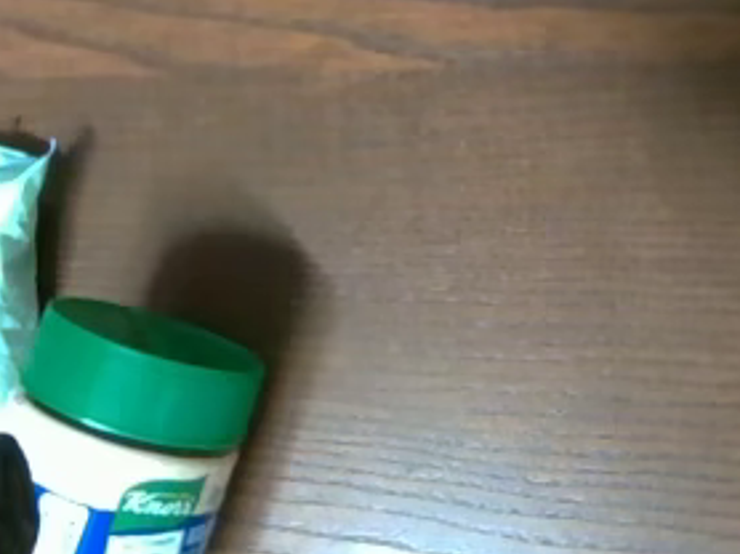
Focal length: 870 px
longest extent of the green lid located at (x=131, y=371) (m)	0.061
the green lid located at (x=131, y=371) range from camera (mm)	225
